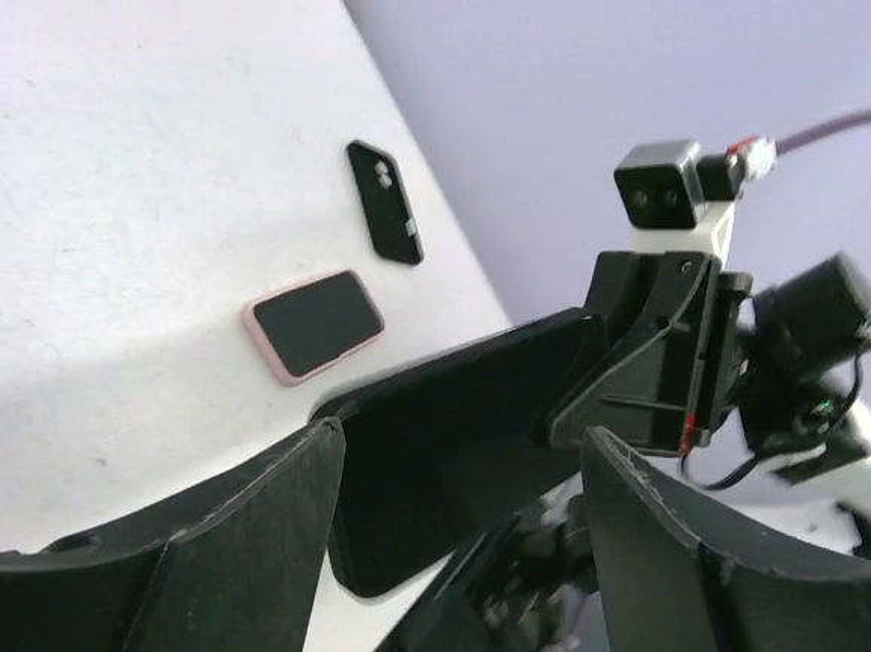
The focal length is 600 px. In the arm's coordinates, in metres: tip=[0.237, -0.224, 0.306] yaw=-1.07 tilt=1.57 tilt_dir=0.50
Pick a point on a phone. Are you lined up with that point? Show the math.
Phone: pixel (306, 324)
Where the gripper would land if lowered straight down: (12, 626)
Offset right in the image ≈ 0.100 m
Offset up in the image ≈ 0.269 m
Image right, in the arm's axes = (cos(yaw), sin(yaw)) = (cos(-1.07), sin(-1.07)) = (0.480, -0.877)
Image up, in the arm's axes = (-sin(yaw), cos(yaw)) = (0.877, 0.480)
Move = offset right × image right + offset up × image up = 0.100 × (0.480, -0.877) + 0.269 × (0.877, 0.480) = (0.284, 0.041) m
New position = tip + move = (0.237, -0.224) + (0.284, 0.041) = (0.521, -0.183) m
Length of the move = √(0.284² + 0.041²) = 0.287 m
Lined up (within 0.02 m)? 0.287 ≥ 0.02, so no
